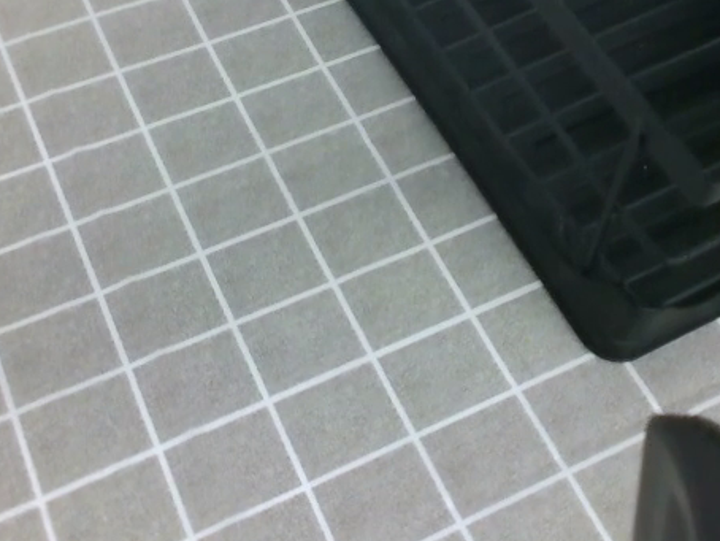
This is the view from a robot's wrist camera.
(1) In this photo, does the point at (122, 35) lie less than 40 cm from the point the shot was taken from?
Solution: Nope
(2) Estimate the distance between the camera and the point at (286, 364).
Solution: I'd estimate 42.4 cm.
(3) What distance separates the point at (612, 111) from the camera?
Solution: Roughly 48.7 cm from the viewpoint.
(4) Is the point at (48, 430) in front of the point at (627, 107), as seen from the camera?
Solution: Nope
